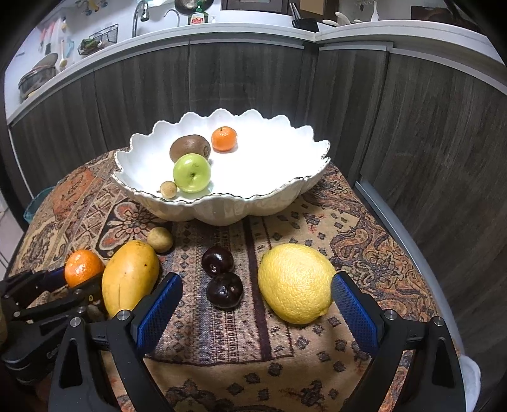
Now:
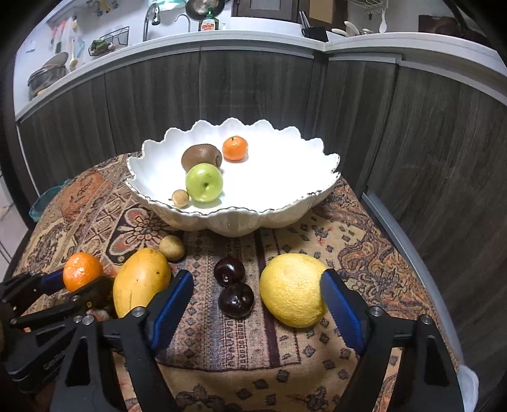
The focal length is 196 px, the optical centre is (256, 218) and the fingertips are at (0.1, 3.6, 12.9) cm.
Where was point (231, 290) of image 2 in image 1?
[218, 280]
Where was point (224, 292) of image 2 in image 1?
[212, 283]
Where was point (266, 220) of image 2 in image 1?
[252, 207]
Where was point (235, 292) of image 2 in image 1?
[223, 282]
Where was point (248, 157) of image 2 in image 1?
[237, 147]
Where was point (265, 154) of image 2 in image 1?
[254, 143]
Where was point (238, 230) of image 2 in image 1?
[225, 217]
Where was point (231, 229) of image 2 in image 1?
[217, 217]
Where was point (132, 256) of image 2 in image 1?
[120, 250]
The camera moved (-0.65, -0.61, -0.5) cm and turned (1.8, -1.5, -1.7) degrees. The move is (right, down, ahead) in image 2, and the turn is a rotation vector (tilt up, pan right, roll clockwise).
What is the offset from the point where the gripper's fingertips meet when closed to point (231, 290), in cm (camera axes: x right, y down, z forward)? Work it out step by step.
In image 1: (218, 280)
Lens distortion: small
Corrected for the turn = (218, 280) rotated by (-1.8, 1.5, 1.7) degrees = (221, 285)
Parallax in x = 221 − 231 = -10 px
Pixels from centre = 221 − 256 = -35 px
Depth = (focal length × move right − pixels from centre × move ahead) / parallax = (196 × (-0.65) − (-35) × (-0.5)) / (-10) = (-127.4 − 17.5) / (-10) = -144.9 / (-10) = 14.5 cm
Right of the camera ≈ -2.0 cm
Down from the camera ≈ 5.6 cm
From the fingertips = (right, down, depth) − fingertips = (-2.0, 5.6, 14.5) − (0.1, 3.6, 12.9) = (-2.1, 2.0, 1.6) cm
Between the fingers? no
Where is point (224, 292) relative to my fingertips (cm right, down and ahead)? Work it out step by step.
In image 1: (212, 283)
Lens distortion: small
Corrected for the turn = (212, 283) rotated by (-1.8, 1.5, 1.7) degrees = (215, 288)
Parallax in x = 215 − 224 = -9 px, too small to triangulate
Estimated depth ≈ 14.5 cm
Right of the camera ≈ -2.5 cm
Down from the camera ≈ 5.9 cm
From the fingertips = (right, down, depth) − fingertips = (-2.5, 5.9, 14.5) − (0.1, 3.6, 12.9) = (-2.6, 2.3, 1.6) cm
Between the fingers? no
